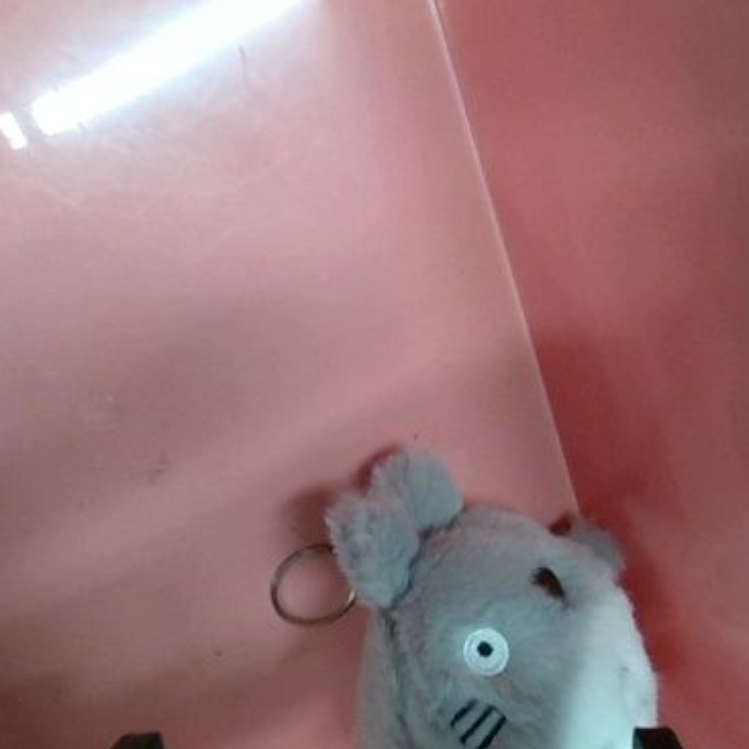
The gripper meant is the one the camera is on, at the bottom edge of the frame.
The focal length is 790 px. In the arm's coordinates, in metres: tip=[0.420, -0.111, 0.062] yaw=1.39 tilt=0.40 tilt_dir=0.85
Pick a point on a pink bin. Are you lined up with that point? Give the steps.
Pink bin: pixel (101, 372)
Where the gripper would land: (397, 739)
Offset right in the picture ≈ -0.049 m
Offset up in the picture ≈ 0.070 m
Picture right, in the arm's axes = (cos(yaw), sin(yaw)) = (cos(1.39), sin(1.39)) = (0.180, 0.984)
Picture up, in the arm's axes = (-sin(yaw), cos(yaw)) = (-0.984, 0.180)
Move = offset right × picture right + offset up × picture up = -0.049 × (0.180, 0.984) + 0.070 × (-0.984, 0.180) = (-0.078, -0.036) m
Target = tip + move = (0.420, -0.111) + (-0.078, -0.036) = (0.342, -0.147) m
Distance to move = √((-0.078)² + (-0.036)²) = 0.086 m
Lined up (within 0.02 m)? 0.086 ≥ 0.02, so no
